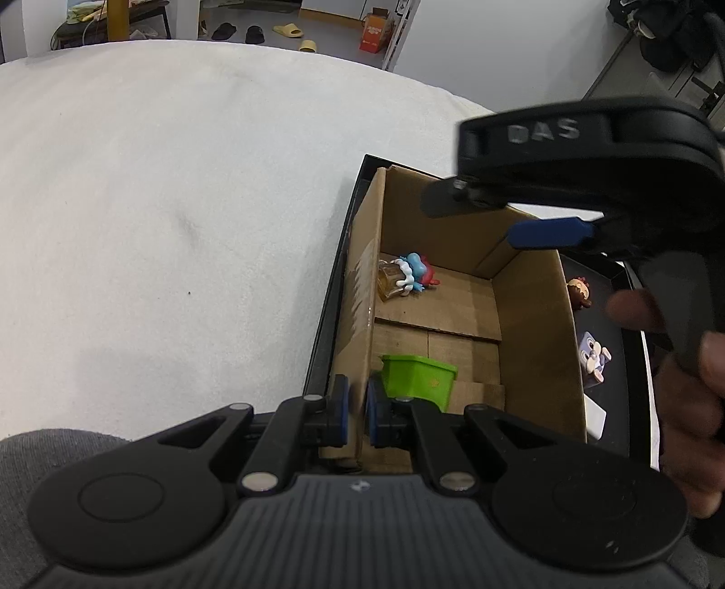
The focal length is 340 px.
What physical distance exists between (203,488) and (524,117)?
0.118 m

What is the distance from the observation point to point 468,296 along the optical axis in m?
0.298

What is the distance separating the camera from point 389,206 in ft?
0.820

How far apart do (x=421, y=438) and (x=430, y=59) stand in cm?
159.4

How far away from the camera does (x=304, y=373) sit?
0.785 ft

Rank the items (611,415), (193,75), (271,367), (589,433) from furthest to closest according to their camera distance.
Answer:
(193,75), (611,415), (589,433), (271,367)

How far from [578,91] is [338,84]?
1396 millimetres

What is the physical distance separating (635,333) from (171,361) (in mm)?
510

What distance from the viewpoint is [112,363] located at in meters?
0.201

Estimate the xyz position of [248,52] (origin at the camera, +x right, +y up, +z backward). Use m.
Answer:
(-0.206, 0.475, -0.485)

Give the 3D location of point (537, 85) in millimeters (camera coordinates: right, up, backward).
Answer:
(823, 1003, -1154)

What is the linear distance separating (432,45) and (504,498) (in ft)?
5.234

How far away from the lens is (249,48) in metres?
0.494

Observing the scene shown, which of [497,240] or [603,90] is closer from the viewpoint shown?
[497,240]

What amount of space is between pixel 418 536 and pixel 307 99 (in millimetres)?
515

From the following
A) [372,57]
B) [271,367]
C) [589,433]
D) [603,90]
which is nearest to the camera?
[271,367]

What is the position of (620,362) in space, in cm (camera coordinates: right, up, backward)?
(33.5, -7.5, -33.3)

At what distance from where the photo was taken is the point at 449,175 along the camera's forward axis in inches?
16.20

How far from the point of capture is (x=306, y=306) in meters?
0.265

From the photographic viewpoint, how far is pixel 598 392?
0.994 ft

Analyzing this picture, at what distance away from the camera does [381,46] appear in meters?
1.642

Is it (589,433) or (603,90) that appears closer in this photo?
(589,433)

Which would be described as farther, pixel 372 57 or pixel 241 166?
pixel 372 57
